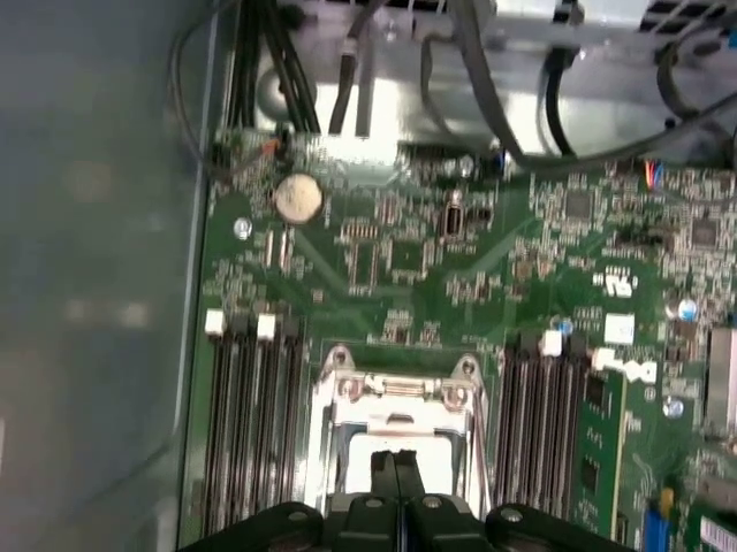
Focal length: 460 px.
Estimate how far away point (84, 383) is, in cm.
12.3
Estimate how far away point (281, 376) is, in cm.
19.6
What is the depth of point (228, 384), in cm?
19.5
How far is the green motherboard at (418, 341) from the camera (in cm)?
20.3
